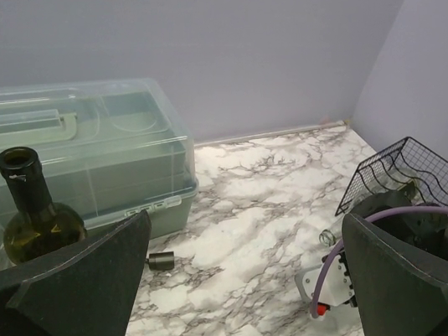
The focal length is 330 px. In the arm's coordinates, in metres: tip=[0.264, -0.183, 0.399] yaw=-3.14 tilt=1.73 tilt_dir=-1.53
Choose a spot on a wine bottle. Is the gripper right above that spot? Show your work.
Wine bottle: pixel (44, 225)
Spot straight below the gripper: below the image
Gap right in the image ≈ -0.174 m
Gap up in the image ≈ 0.110 m
Image right, in the arm's axes = (cos(yaw), sin(yaw)) = (cos(-3.14), sin(-3.14)) = (-1.000, -0.002)
Image up, in the arm's axes = (-sin(yaw), cos(yaw)) = (0.002, -1.000)
Move = gap right * image right + gap up * image up = -0.174 * (-1.000, -0.002) + 0.110 * (0.002, -1.000) = (0.174, -0.110) m
New position = tip + move = (0.264, -0.183) + (0.174, -0.110) = (0.438, -0.293) m
Distance to move = sqrt(0.174^2 + (-0.110)^2) = 0.206 m
Lined up (within 0.02 m)? 0.206 >= 0.02, so no
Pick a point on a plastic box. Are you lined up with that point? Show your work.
Plastic box: pixel (111, 142)
Spot straight below the gripper: below the image
Gap right in the image ≈ -0.160 m
Gap up in the image ≈ 0.257 m
Image right, in the arm's axes = (cos(yaw), sin(yaw)) = (cos(-3.14), sin(-3.14)) = (-1.000, -0.002)
Image up, in the arm's axes = (-sin(yaw), cos(yaw)) = (0.002, -1.000)
Move = gap right * image right + gap up * image up = -0.160 * (-1.000, -0.002) + 0.257 * (0.002, -1.000) = (0.161, -0.257) m
New position = tip + move = (0.264, -0.183) + (0.161, -0.257) = (0.425, -0.440) m
Distance to move = sqrt(0.161^2 + (-0.257)^2) = 0.303 m
Lined up (within 0.02 m)? 0.303 >= 0.02, so no
